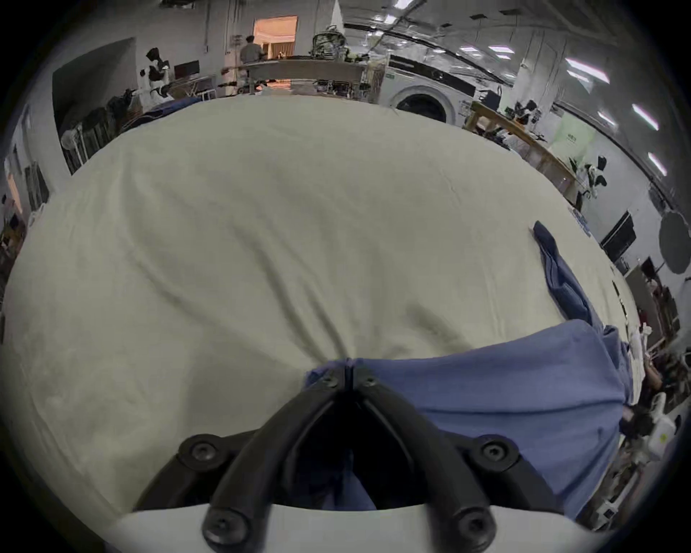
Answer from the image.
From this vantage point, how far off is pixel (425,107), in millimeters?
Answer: 951 mm.
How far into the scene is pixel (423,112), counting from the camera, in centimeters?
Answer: About 98.4 cm.
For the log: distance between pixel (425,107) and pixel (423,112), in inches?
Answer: roughly 1.4 in
